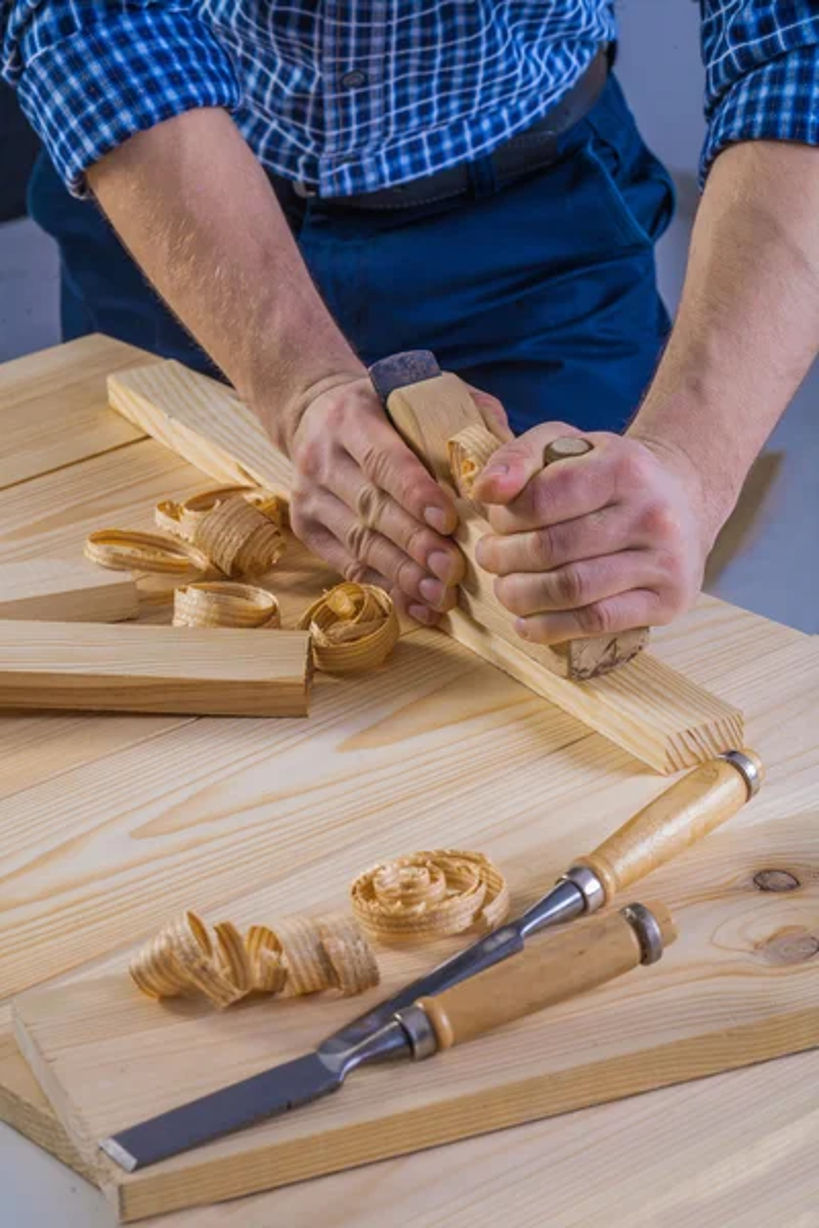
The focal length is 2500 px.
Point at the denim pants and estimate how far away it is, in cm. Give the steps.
Position in the image: (453, 273)
Edge pixels: (66, 273), (656, 285)
Apparent size = √((656 - 66)² + (285 - 273)²) = 590 px
Actual size ≈ 36.5 cm
Depth = focal length × actual size / apparent size = 2500 × 36.5 / 590 = 154.7 cm
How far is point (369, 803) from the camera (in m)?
1.03
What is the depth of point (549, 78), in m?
1.49
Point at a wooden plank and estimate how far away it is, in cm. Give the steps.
Position in the image: (484, 617)
Edge pixels: (115, 377), (717, 752)
Apparent size = √((717 - 115)² + (752 - 377)²) = 709 px
Actual size ≈ 31.3 cm
Depth = focal length × actual size / apparent size = 2500 × 31.3 / 709 = 110.4 cm
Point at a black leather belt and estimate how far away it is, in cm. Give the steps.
Position in the image: (504, 156)
Edge pixels: (332, 205), (602, 86)
Apparent size = √((602 - 332)² + (205 - 86)²) = 295 px
Actual size ≈ 17.7 cm
Depth = focal length × actual size / apparent size = 2500 × 17.7 / 295 = 150.0 cm
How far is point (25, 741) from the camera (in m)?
1.08
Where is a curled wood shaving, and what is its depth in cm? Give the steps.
Position in the image: (254, 958)
Edge pixels: (130, 967), (373, 956)
Apparent size = √((373 - 130)² + (967 - 956)²) = 243 px
Actual size ≈ 9.0 cm
Depth = focal length × actual size / apparent size = 2500 × 9.0 / 243 = 92.6 cm
